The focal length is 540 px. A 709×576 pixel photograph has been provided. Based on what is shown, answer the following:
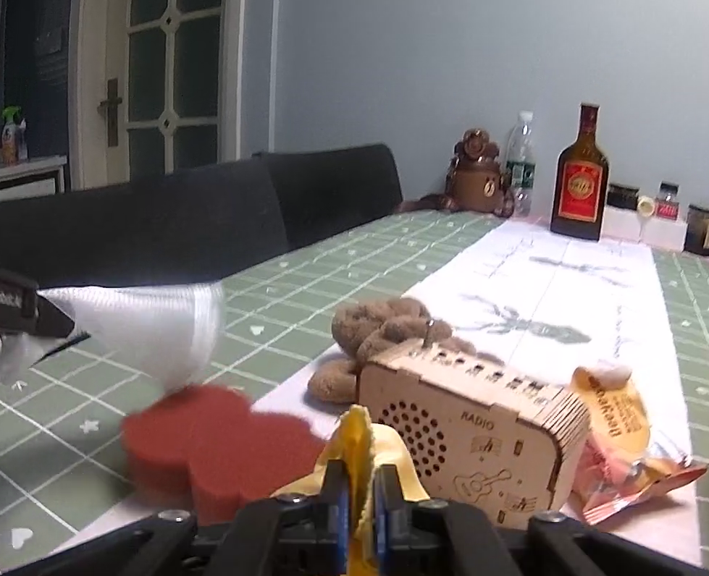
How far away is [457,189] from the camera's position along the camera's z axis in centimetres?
106.6

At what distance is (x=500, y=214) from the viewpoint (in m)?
1.058

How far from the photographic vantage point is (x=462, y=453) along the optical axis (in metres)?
0.237

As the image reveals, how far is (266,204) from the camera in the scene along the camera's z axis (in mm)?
707

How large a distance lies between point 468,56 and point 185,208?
0.770m

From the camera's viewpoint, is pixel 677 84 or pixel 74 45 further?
pixel 74 45

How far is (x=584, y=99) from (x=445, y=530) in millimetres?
1102

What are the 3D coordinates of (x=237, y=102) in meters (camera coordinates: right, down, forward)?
(-0.307, -0.497, 1.361)

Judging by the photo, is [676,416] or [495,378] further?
[676,416]

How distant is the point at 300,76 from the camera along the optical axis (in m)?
1.274

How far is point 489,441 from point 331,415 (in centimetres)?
13.9

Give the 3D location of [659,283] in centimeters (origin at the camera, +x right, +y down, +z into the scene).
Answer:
(43.4, -1.7, 69.0)

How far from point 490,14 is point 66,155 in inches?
58.92

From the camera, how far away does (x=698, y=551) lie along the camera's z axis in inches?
8.55

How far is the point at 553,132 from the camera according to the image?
3.420 ft

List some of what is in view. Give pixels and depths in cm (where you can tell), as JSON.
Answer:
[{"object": "pale runner", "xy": [576, 288], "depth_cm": 63.3}, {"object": "yellow cloth", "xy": [366, 440]}, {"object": "clear plastic bottle", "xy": [521, 150]}, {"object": "red label", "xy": [581, 179], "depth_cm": 89.3}]

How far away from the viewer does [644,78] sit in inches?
36.44

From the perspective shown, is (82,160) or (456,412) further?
(82,160)
